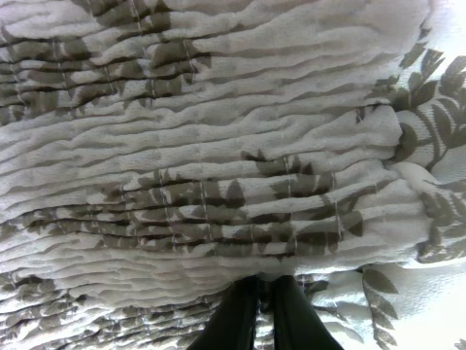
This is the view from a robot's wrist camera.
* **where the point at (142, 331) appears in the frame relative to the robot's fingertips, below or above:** Below
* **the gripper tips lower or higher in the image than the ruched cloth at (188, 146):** Lower
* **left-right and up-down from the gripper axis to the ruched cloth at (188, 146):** Left: 2 cm / up: 5 cm
